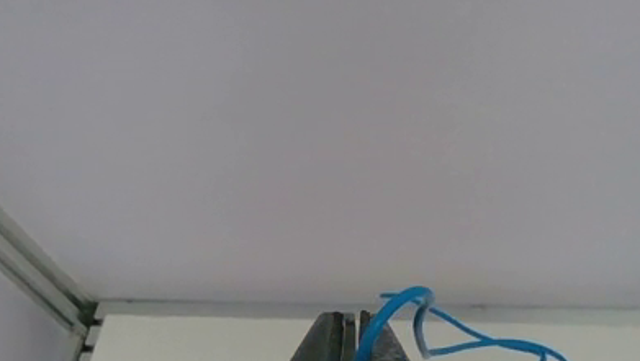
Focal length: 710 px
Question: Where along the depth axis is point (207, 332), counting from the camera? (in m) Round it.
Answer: About 0.68 meters.

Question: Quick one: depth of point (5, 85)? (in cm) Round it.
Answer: That's 51 centimeters.

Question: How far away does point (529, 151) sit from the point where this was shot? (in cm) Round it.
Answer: About 48 centimeters.

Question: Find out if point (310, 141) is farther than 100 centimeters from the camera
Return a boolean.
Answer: False

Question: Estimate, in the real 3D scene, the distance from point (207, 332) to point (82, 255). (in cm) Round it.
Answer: I'd say 14 centimeters.

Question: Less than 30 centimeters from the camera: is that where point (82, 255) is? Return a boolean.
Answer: False

